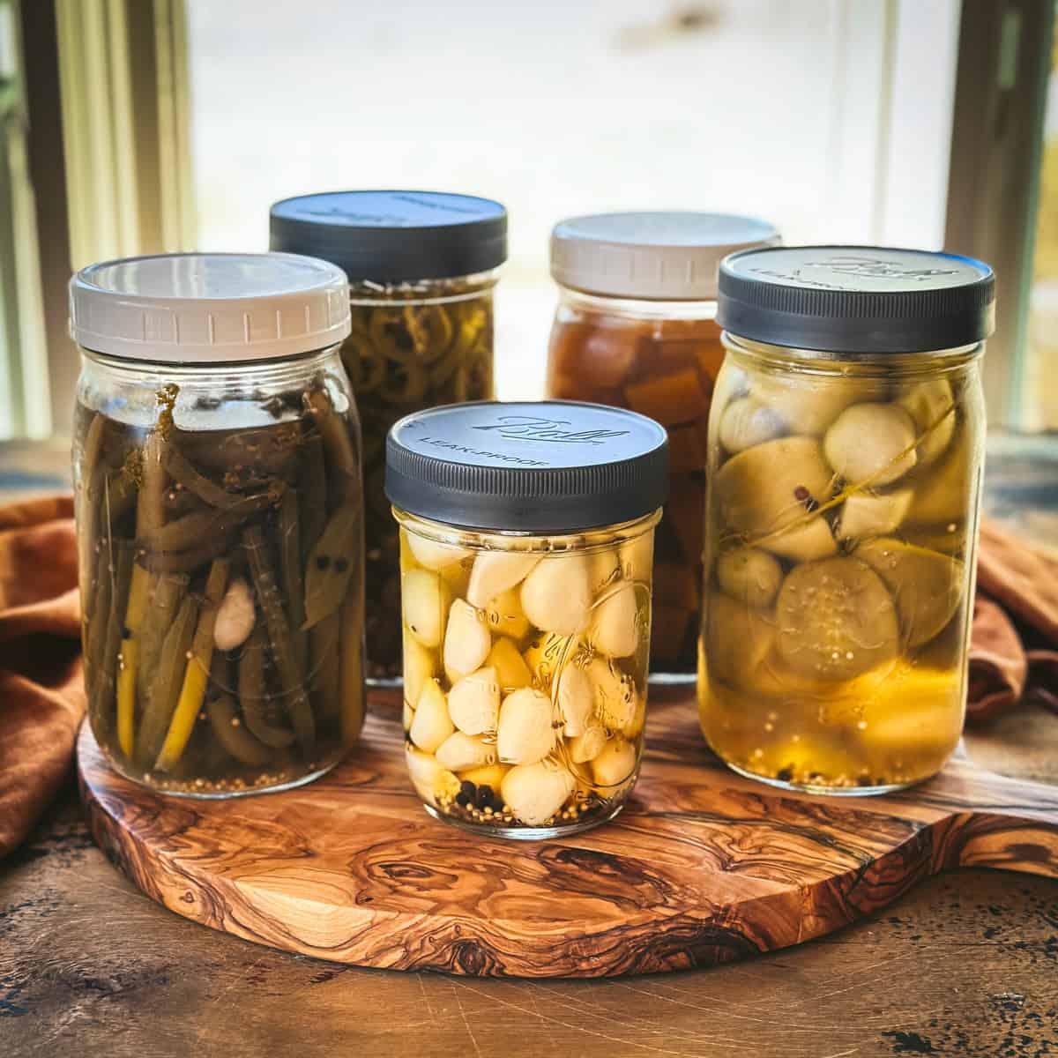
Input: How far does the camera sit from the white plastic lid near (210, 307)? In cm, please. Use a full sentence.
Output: In this image, the depth of the white plastic lid near (210, 307) is roughly 72 centimeters.
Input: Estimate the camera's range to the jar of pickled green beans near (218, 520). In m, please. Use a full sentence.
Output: The jar of pickled green beans near (218, 520) lies at roughly 0.75 meters from the camera.
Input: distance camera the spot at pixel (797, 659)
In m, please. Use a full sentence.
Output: The spot at pixel (797, 659) has a depth from the camera of 0.77 meters.
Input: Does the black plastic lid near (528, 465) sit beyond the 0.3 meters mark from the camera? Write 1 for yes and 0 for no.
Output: 1
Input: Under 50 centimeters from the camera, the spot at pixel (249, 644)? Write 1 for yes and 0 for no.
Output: 0
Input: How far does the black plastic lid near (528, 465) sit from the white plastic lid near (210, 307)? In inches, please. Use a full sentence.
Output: From the white plastic lid near (210, 307) to the black plastic lid near (528, 465) it is 4 inches.
